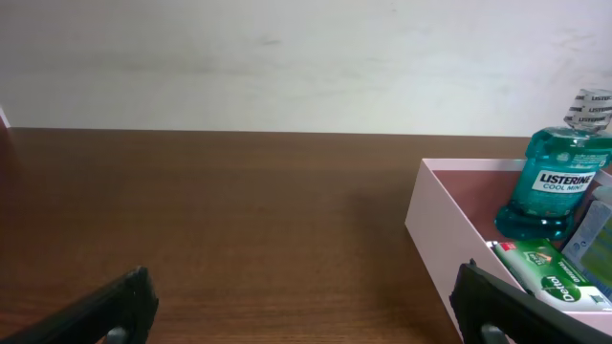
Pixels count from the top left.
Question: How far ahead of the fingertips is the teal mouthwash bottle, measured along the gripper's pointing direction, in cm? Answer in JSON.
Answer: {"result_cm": 21.3}

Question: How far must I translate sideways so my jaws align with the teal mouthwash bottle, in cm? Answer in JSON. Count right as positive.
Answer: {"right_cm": 26.0}

